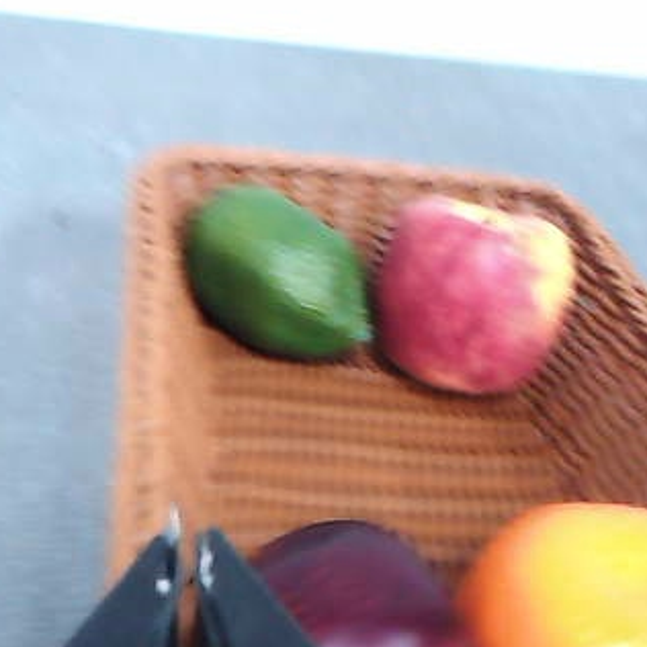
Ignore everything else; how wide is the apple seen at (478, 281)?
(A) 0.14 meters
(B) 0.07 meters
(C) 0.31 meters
(B) 0.07 meters
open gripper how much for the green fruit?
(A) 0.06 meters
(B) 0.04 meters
(A) 0.06 meters
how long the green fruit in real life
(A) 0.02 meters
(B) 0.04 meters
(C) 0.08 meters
(C) 0.08 meters
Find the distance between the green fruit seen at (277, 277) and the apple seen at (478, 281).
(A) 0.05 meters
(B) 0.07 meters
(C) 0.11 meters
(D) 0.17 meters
(B) 0.07 meters
